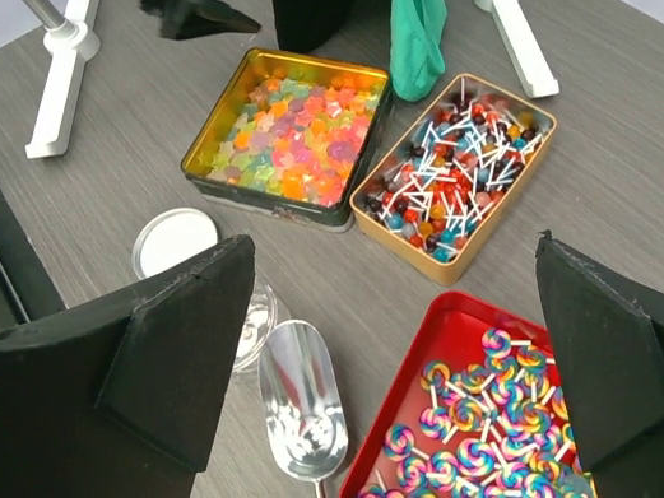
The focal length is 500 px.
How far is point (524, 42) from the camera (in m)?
0.573
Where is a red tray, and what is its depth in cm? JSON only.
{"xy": [458, 319], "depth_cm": 43.1}
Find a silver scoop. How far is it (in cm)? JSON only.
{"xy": [296, 376], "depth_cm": 37.5}
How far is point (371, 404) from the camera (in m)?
0.412
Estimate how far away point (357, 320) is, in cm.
44.7
